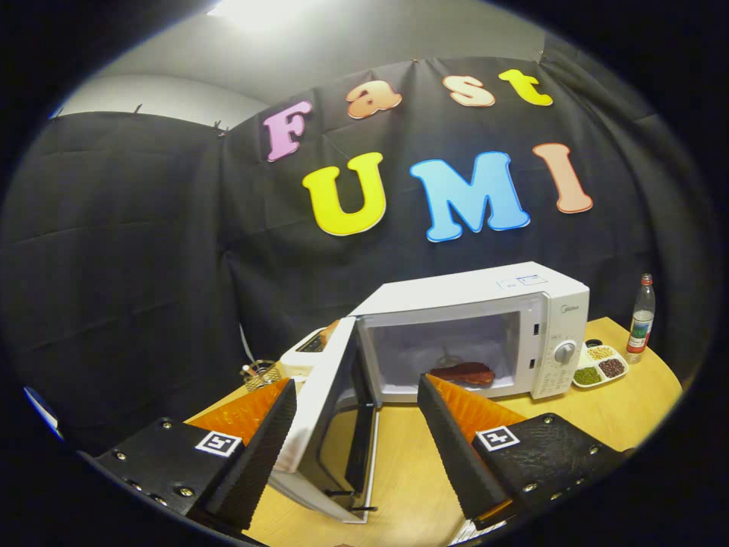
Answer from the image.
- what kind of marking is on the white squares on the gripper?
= black and white square tag patterns
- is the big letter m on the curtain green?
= no, the big letter m is blue.
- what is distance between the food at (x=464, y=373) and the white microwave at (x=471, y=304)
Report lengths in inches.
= 7.6
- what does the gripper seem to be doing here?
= it seems to be putting food into the open microwave or taking it out.
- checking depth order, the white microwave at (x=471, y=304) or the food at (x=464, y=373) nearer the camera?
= white microwave
